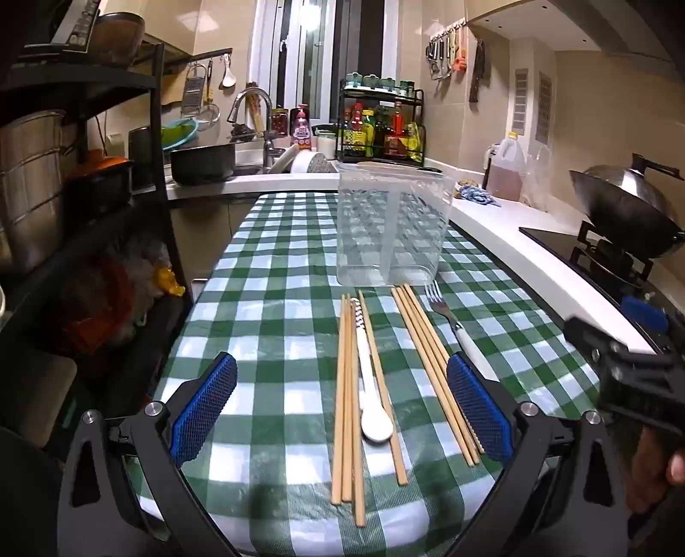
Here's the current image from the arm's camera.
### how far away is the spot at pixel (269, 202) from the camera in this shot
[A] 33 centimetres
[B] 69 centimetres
[B]

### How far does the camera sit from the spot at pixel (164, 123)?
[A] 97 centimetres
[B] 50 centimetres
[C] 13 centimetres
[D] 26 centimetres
[A]

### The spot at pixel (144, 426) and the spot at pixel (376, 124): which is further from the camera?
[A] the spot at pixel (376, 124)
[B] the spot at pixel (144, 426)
[A]

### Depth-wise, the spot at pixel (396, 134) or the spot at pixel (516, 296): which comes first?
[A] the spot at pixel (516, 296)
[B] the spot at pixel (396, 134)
[A]

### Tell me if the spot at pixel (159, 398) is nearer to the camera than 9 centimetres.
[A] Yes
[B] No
[B]

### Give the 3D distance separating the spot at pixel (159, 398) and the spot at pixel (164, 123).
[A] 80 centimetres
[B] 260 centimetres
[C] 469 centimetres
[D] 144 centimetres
[D]

